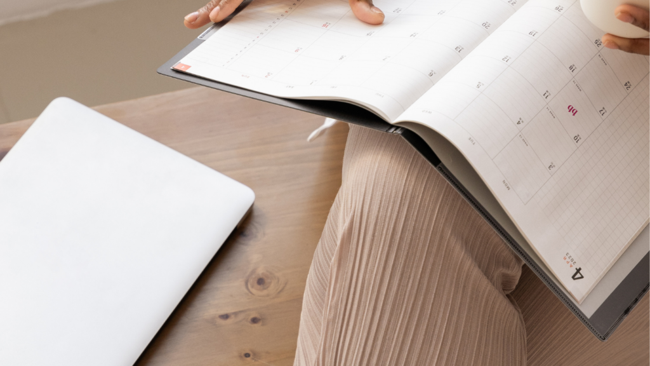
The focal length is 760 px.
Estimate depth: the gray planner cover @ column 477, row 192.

55.5cm.

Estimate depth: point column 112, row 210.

75.8cm.

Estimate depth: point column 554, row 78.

57.5cm.

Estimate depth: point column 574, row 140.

57.5cm.

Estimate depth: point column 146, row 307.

71.3cm.

